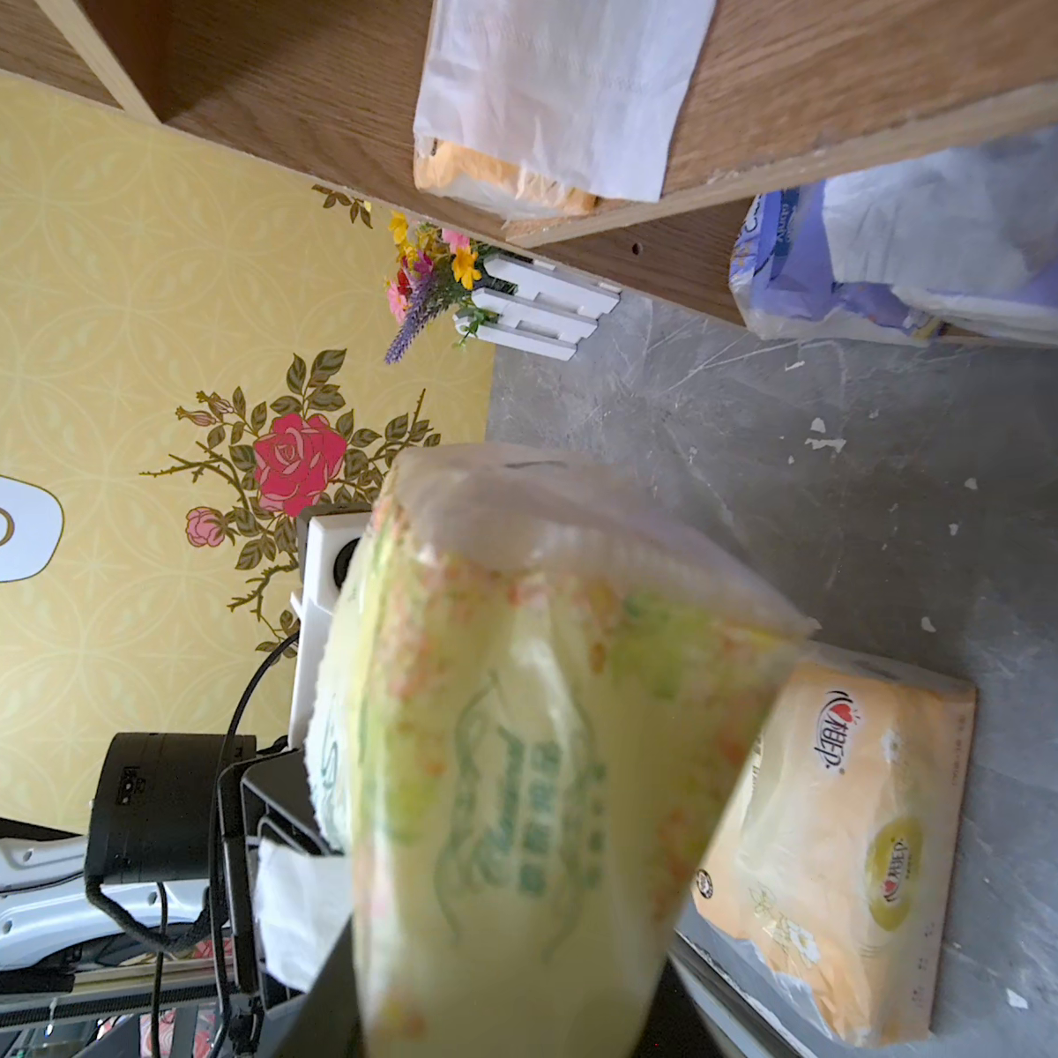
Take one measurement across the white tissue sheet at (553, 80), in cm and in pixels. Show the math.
Physical span ≈ 7.6 cm
Edges: (425, 58), (680, 102)
Span in pixels = √((680 − 425)² + (102 − 58)²) = 259 px
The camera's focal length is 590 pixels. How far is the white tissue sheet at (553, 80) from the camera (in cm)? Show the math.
Depth = focal length × physical span ÷ span in pixels = 590 × 7.6 ÷ 259 = 17.3 cm
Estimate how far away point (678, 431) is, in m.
0.408
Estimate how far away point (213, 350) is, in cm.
73.2
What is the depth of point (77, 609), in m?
0.683
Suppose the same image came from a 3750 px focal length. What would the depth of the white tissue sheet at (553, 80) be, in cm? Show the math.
Depth = focal length × physical span ÷ span in pixels = 3750 × 7.6 ÷ 259 = 110.0 cm
